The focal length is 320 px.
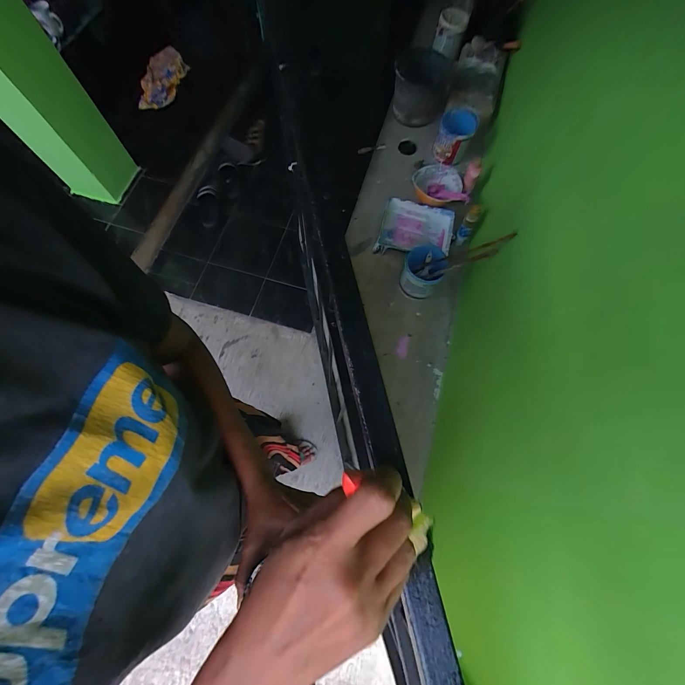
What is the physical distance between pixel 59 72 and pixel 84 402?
1679mm

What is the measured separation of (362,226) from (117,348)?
1520 mm

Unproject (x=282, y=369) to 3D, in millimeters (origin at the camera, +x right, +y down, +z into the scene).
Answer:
(-266, 118, 1396)

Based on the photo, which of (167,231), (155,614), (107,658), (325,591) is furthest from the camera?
(167,231)

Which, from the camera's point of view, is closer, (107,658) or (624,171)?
(107,658)

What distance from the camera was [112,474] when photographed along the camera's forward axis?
19.1 cm

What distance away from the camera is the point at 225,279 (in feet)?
5.125

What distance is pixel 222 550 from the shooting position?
13.29 inches

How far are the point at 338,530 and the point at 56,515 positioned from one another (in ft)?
0.479

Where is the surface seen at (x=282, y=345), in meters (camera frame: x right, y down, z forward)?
(-0.272, 0.015, 1.426)

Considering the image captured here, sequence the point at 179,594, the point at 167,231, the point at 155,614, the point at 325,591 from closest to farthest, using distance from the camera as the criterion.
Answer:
the point at 325,591, the point at 155,614, the point at 179,594, the point at 167,231

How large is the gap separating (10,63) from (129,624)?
164.6 centimetres

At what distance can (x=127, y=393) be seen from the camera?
0.202m

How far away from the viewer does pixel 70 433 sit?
0.172 metres

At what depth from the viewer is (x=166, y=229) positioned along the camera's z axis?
1.611 metres

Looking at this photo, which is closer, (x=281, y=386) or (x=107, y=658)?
(x=107, y=658)

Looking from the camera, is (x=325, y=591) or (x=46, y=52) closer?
(x=325, y=591)

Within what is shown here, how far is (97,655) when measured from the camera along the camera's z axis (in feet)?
0.607

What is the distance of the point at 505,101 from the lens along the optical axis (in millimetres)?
1849

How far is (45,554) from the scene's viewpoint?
0.537 feet

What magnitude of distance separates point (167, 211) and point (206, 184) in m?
0.243

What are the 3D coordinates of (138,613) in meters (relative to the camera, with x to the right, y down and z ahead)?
(-0.137, 0.183, 0.214)

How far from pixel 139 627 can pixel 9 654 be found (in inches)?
3.16
